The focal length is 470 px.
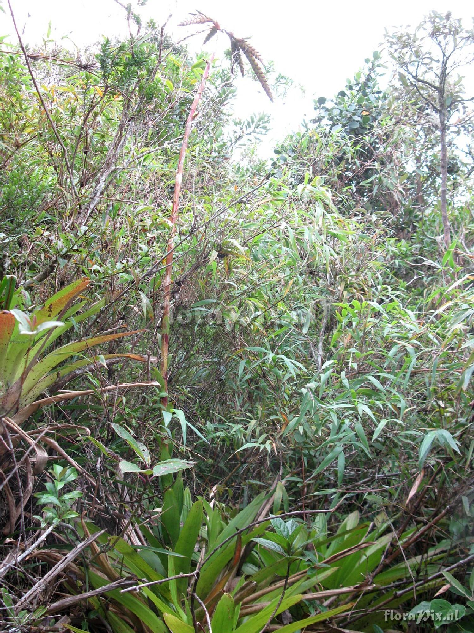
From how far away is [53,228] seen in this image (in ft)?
7.00

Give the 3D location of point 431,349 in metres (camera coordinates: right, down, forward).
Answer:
(0.82, 0.14, 1.96)

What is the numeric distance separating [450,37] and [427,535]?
2.98 m

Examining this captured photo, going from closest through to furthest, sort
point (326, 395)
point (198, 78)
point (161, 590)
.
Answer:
point (161, 590) → point (326, 395) → point (198, 78)

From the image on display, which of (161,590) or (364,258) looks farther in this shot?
(364,258)

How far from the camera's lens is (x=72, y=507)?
1.68m

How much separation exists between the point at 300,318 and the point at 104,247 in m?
1.11

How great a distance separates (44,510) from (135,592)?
1.40 feet

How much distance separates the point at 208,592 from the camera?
61.7 inches

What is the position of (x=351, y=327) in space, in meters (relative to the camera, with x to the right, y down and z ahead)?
(0.64, 0.06, 2.58)

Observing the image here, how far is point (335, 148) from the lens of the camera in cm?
358

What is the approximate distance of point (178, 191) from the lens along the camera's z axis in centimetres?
202

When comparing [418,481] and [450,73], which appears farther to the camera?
[450,73]

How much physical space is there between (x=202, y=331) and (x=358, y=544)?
3.73 ft

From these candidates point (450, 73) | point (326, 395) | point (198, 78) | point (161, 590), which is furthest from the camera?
point (450, 73)

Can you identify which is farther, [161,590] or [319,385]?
[319,385]

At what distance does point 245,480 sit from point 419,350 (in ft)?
3.31

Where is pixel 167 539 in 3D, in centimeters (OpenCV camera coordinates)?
(-26, 83, 175)

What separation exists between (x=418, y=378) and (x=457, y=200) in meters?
2.76

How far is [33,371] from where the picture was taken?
4.96 feet

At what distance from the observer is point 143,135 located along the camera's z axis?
2.27 m

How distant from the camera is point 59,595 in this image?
151 centimetres

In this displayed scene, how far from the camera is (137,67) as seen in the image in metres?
2.08
